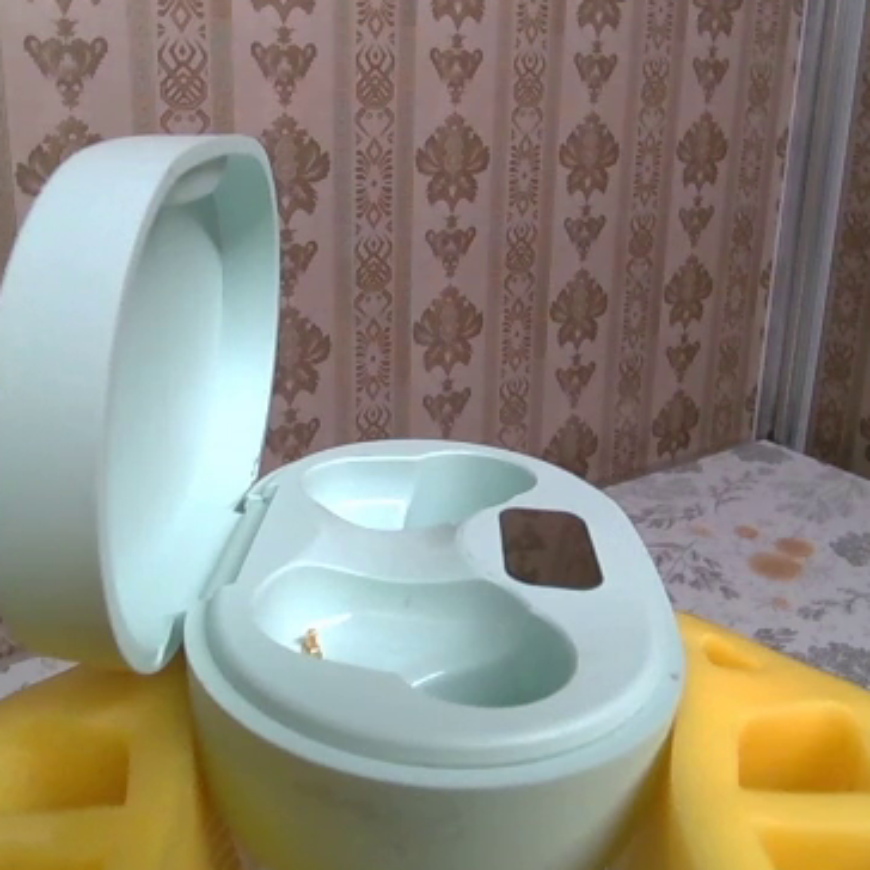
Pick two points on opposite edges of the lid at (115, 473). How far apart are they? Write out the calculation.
Physical size ≈ 3.7 cm
Opposite edges: (92, 660), (157, 138)
Size in the image = √((157 − 92)² + (660 − 138)²) = 526 px
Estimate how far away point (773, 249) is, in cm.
95.9
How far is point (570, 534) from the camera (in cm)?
9.1
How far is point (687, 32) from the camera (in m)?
0.82
